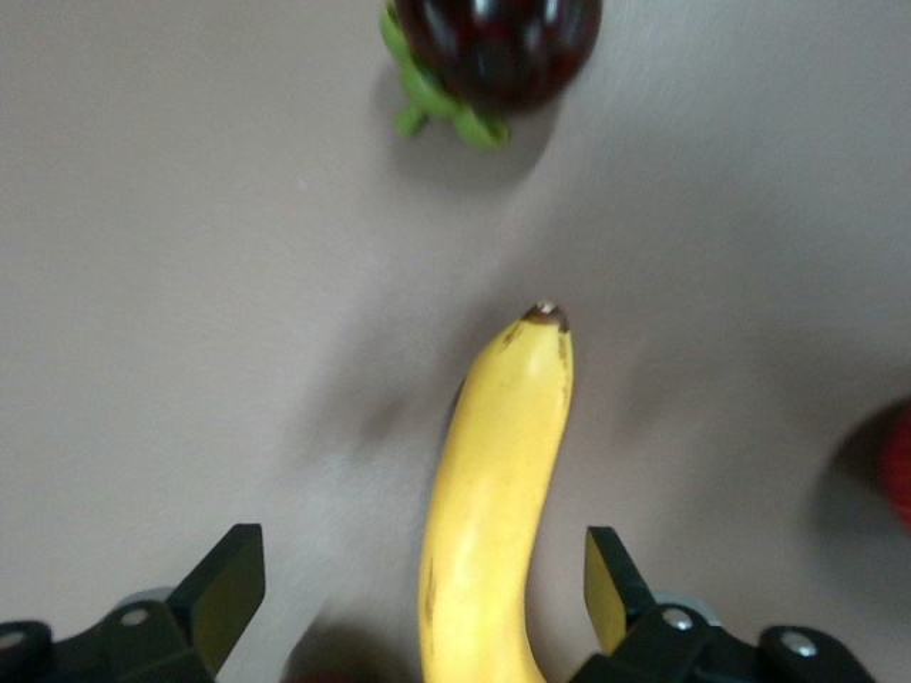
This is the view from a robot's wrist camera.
- Are my fingertips within 8cm of the banana? Write 1 for yes and 0 for no.
= 1
- How far across, left or right, is the green calyx from the jaws, in cm? Count right as positive.
= 0.2
- remaining fingertip advance to the green calyx, in cm?
= 1.5
